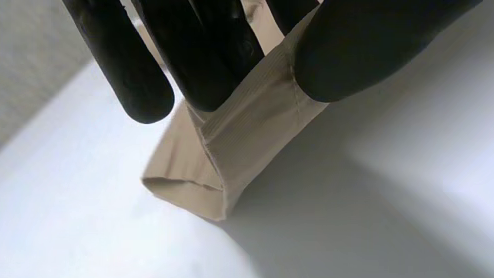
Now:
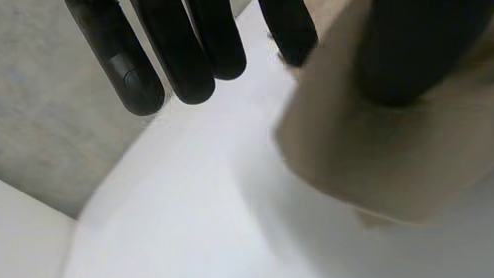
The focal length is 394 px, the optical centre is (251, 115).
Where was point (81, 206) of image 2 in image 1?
out of view
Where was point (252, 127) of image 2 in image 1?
[96, 136]
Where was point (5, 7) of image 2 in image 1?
out of view
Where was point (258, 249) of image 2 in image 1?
[82, 207]
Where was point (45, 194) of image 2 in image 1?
out of view
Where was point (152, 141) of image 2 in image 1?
[29, 138]
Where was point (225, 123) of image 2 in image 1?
[82, 131]
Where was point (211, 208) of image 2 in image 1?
[63, 187]
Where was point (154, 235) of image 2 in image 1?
[23, 206]
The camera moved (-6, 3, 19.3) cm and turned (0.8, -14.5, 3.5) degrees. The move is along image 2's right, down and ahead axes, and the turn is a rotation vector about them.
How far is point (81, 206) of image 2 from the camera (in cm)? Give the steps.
Same point in image 1: out of view, so can't triangulate
Estimated depth ≈ 58.5 cm
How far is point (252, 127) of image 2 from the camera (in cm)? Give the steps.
Same point in image 1: (96, 136)
Lens distortion: small
Without the rotation = (96, 136) rotated by (-0.8, 14.5, -3.5) degrees = (204, 146)
Disparity in x = 204 - 252 = -48 px
Pixels from centre = 204 - 251 = -47 px
Depth = (focal length * move right - pixels from centre * move ahead) / disparity = (394 * (-6) - (-47) * 19.3) / (-48) = (-2364 - (-907.1)) / (-48) = -1456.9 / (-48) = 30.4 cm
